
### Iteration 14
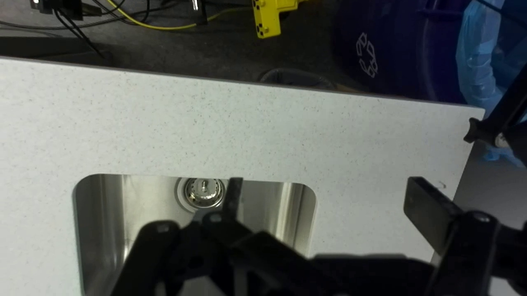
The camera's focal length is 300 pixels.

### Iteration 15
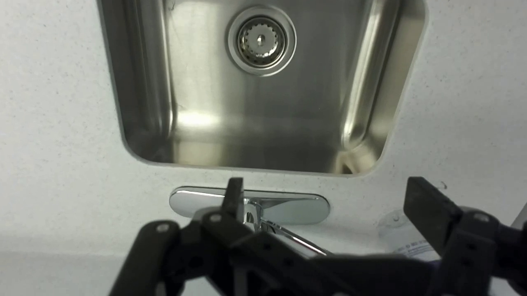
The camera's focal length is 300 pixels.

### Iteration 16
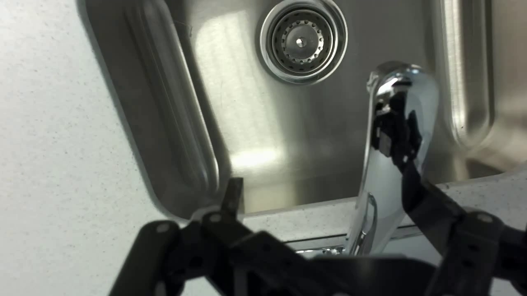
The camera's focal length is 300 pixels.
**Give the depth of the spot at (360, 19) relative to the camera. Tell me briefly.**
Its depth is about 39.3 centimetres.

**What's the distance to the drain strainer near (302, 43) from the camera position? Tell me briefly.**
41.9 centimetres, roughly.

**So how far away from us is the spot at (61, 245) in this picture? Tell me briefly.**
35.9 centimetres from the camera.

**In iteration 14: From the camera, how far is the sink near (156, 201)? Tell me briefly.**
About 64.1 centimetres from the camera.

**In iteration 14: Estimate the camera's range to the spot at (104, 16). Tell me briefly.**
The camera is 112.7 centimetres from the spot at (104, 16).

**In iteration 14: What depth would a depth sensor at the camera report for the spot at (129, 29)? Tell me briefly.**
The depth is 115.0 centimetres.

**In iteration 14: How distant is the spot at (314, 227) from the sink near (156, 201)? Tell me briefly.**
Estimated: 33.7 centimetres.

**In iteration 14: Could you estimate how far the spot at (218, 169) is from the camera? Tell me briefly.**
46.5 centimetres.

